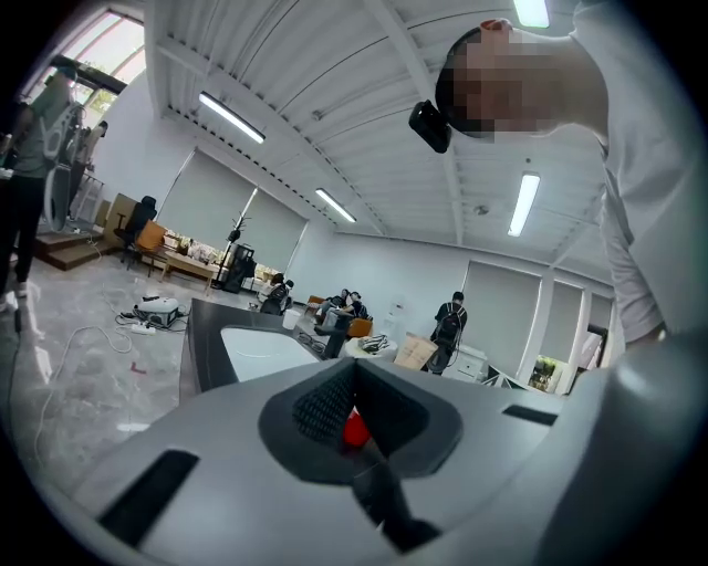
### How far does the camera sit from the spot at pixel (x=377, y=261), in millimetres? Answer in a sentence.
The camera sees the spot at pixel (x=377, y=261) at a depth of 4260 millimetres.

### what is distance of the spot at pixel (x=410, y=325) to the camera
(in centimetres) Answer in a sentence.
Measured from the camera, the spot at pixel (x=410, y=325) is 342.3 centimetres away.

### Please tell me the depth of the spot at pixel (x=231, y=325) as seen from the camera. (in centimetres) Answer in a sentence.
The spot at pixel (x=231, y=325) has a depth from the camera of 48.9 centimetres.

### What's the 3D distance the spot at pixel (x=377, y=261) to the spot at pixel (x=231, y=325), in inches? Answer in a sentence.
Between the spot at pixel (x=377, y=261) and the spot at pixel (x=231, y=325), the distance is 156.2 inches.

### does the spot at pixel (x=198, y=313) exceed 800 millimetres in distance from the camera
no

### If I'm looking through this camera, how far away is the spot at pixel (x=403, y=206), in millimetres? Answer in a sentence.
Relative to the camera, the spot at pixel (x=403, y=206) sits at a depth of 3020 millimetres.

